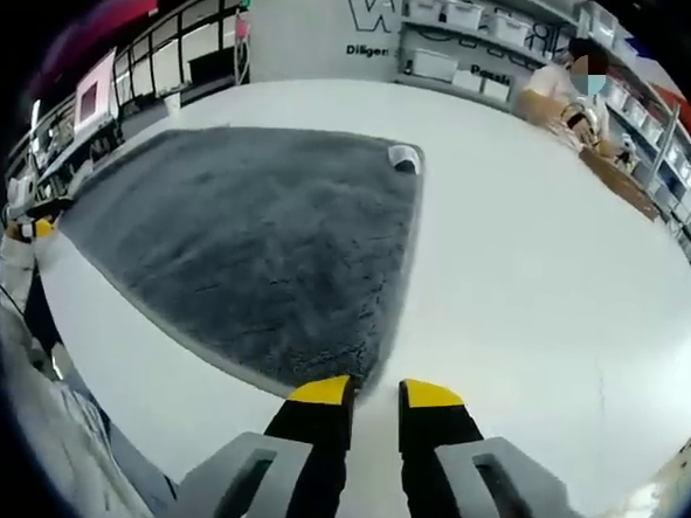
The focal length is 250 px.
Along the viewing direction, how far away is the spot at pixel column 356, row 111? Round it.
Roughly 0.45 m from the viewpoint.
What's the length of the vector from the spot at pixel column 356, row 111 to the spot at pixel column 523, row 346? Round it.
I'd say 0.49 m.
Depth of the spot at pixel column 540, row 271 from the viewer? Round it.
Roughly 0.17 m from the viewpoint.
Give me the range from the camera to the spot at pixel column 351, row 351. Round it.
0.12 m or so.
